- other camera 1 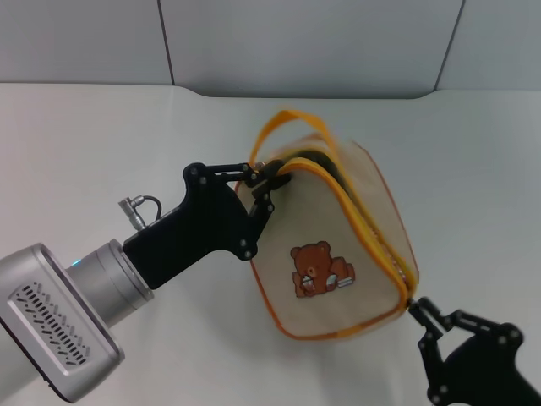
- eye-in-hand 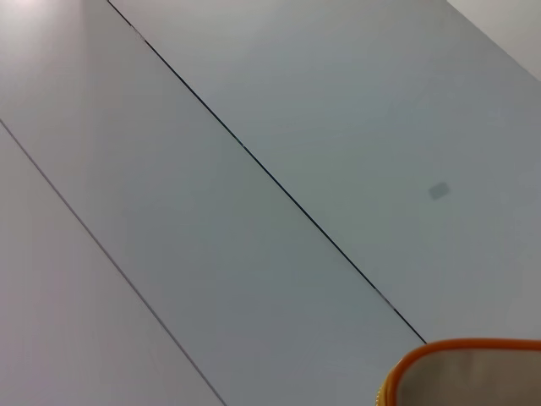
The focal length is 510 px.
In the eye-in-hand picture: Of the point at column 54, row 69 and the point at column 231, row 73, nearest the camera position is the point at column 54, row 69.
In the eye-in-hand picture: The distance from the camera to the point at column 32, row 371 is 0.47 m.
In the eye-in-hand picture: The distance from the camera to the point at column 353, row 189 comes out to 0.85 m.
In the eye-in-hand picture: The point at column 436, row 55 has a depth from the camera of 0.74 m.
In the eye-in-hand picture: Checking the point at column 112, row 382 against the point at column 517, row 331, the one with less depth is the point at column 112, row 382.
